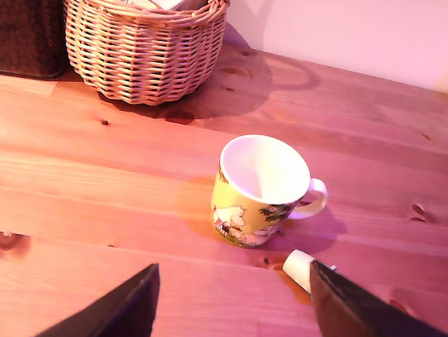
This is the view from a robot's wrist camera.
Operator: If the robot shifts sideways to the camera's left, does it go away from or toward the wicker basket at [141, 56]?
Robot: toward
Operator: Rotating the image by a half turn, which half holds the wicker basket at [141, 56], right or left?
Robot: right
